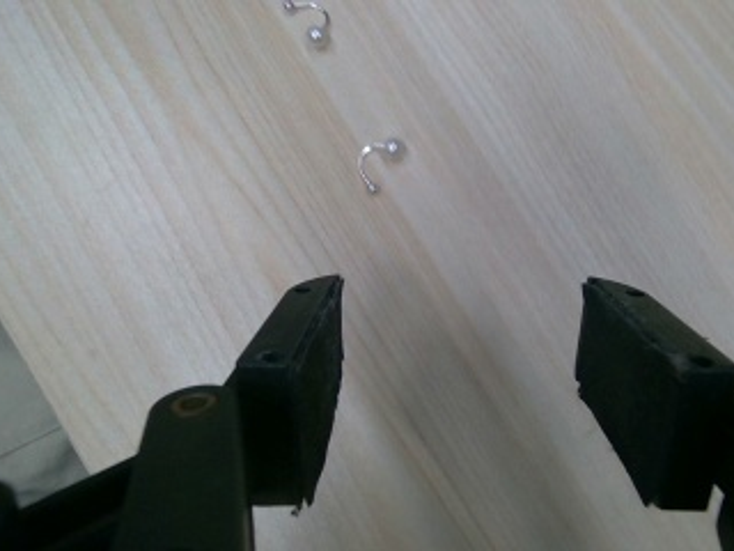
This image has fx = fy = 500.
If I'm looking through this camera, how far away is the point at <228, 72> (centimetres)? 14.1
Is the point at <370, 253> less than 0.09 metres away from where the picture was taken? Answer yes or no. no
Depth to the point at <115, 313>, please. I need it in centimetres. 13.9
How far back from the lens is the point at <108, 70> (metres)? 0.143
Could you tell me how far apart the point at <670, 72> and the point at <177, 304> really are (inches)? 5.9
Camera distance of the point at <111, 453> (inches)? 5.4
